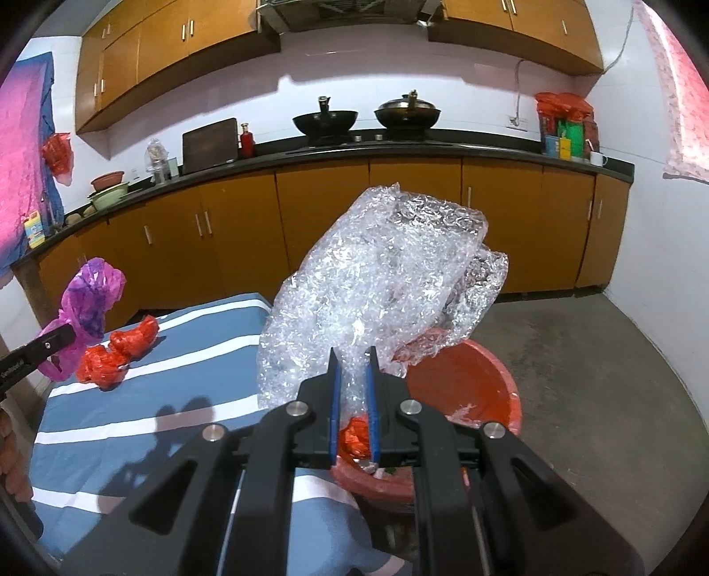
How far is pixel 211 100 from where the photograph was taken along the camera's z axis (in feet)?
4.157

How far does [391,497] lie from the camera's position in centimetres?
20.6

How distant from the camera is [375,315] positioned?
0.394ft

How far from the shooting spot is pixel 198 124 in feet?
4.398

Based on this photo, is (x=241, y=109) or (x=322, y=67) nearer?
(x=322, y=67)

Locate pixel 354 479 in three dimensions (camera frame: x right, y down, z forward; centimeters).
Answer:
(0.1, 19.1, 22.5)

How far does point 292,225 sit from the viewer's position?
1.113 metres

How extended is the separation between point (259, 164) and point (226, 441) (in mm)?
1125

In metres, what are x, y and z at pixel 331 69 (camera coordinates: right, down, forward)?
(-0.124, -1.276, 1.200)

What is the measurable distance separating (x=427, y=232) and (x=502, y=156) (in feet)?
3.533

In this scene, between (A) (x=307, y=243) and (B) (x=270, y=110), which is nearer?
(A) (x=307, y=243)

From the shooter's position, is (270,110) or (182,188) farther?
(270,110)

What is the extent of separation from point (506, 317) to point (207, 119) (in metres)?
2.113

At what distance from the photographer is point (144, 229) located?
1.118 meters

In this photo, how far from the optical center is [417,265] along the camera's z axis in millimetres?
140

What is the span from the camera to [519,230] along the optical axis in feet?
3.515

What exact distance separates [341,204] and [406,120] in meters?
0.517
